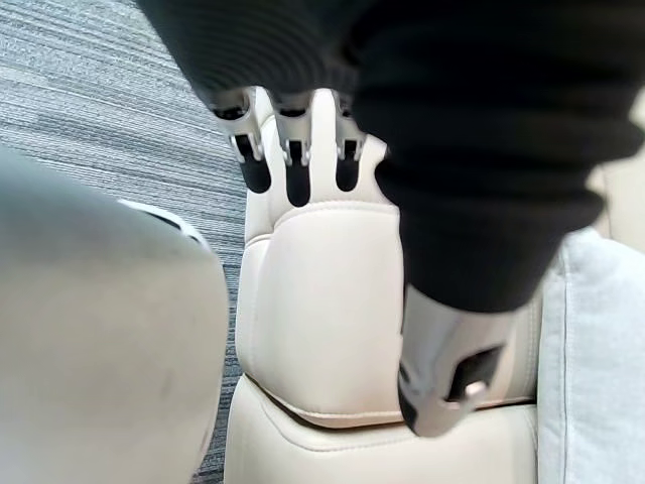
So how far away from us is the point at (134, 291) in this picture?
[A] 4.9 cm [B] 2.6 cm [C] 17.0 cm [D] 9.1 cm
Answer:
[C] 17.0 cm
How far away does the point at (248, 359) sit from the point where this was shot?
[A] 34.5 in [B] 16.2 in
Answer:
[B] 16.2 in
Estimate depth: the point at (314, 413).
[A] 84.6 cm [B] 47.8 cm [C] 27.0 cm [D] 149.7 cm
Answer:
[C] 27.0 cm
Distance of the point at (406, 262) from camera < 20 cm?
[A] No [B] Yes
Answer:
[B] Yes
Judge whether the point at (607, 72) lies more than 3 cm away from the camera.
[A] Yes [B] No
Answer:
[A] Yes
